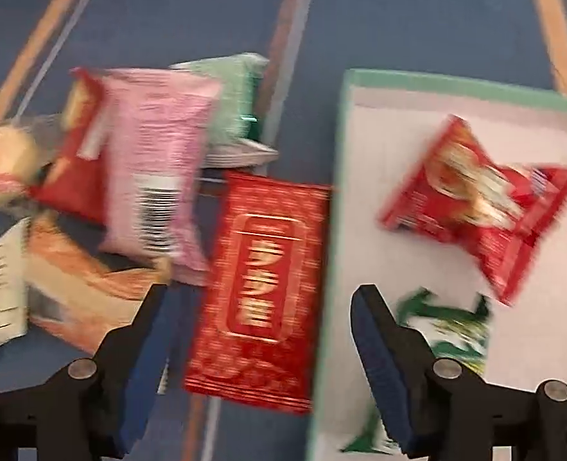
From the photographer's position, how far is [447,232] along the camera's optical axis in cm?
17.4

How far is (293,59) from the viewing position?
0.754 feet

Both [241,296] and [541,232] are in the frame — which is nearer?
[541,232]

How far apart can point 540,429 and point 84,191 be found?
0.204 m

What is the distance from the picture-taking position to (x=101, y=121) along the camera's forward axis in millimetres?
181

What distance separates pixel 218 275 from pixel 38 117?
18.5 centimetres

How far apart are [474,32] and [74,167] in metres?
0.266

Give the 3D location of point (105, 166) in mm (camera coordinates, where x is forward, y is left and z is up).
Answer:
(186, 91, 31)

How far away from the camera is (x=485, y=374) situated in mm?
167

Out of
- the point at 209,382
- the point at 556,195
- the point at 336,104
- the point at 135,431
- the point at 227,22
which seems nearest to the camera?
the point at 135,431

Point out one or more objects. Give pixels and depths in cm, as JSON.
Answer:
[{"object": "red flat packet", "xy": [262, 291], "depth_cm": 18.2}, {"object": "tray", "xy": [345, 150], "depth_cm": 20.6}, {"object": "pink packet", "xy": [153, 169], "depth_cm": 16.0}]

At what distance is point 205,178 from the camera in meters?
0.209

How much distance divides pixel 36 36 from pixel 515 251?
0.382 meters

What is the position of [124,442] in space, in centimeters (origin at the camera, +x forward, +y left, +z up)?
(6.5, 3.0, -4.2)

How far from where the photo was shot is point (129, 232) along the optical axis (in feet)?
0.555

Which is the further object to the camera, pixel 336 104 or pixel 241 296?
pixel 336 104

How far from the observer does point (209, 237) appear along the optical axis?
0.654ft

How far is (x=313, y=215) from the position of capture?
0.191 meters
